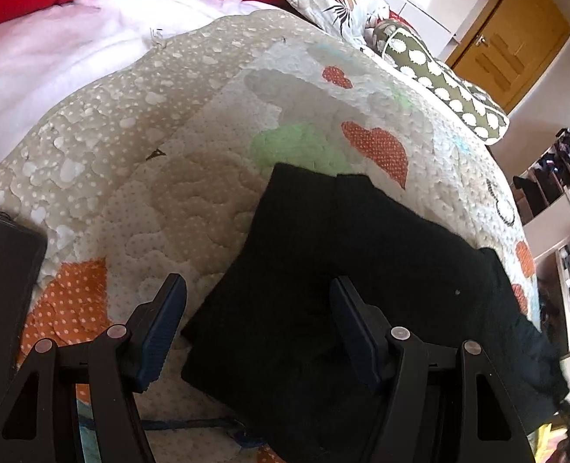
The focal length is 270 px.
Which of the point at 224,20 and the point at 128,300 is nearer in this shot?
the point at 128,300

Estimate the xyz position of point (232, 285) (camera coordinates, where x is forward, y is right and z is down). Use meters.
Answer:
(0.128, -0.025, 0.027)

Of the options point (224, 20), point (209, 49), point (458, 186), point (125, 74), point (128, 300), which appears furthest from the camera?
point (458, 186)

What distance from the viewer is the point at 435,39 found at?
1360 mm

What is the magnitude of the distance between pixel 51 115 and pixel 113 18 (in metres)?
0.257

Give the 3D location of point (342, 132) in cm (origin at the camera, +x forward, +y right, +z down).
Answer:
(25.5, 6.0, -10.0)

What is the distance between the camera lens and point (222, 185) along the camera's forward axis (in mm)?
168

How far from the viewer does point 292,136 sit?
8.70 inches

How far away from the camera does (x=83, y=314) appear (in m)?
0.099

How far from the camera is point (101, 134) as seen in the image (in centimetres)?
14.5

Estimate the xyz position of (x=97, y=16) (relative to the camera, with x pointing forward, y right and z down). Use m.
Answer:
(0.229, -0.274, -0.325)

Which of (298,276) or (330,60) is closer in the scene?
(298,276)

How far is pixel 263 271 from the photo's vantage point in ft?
0.433

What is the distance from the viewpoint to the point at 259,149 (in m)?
0.197

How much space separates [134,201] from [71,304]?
0.230 feet

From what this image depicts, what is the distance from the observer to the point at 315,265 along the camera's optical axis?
0.440 ft

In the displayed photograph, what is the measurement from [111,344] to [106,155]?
0.435ft

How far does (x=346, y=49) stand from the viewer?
0.401 meters

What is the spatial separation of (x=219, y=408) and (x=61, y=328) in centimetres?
8.7

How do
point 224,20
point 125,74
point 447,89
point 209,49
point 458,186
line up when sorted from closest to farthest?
point 125,74
point 209,49
point 224,20
point 458,186
point 447,89

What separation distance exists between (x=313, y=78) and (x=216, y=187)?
219 millimetres

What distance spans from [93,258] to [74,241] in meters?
0.016

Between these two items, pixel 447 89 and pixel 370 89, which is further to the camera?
pixel 447 89
